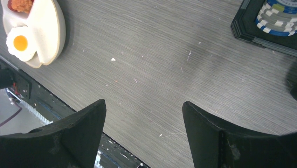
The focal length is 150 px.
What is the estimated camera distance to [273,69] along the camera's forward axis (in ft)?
0.669

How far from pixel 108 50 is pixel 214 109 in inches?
9.16

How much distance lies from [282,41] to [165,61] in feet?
0.514

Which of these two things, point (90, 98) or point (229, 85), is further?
point (90, 98)

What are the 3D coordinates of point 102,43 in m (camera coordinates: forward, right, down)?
(0.315, -0.092, -0.088)

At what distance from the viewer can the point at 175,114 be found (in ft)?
0.941

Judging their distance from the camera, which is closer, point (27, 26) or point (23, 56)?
point (27, 26)

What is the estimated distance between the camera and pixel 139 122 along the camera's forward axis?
33.0 cm

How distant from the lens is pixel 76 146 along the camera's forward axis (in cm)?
8.7

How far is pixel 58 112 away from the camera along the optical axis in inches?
17.91

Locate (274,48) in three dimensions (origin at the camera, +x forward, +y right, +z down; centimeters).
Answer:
(15.6, 13.4, -3.9)

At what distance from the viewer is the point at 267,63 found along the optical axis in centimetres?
20.5

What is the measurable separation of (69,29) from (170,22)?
239 mm

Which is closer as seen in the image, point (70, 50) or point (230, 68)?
point (230, 68)

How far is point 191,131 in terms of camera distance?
121mm

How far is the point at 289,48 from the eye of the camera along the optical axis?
147 millimetres

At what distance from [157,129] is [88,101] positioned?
191mm
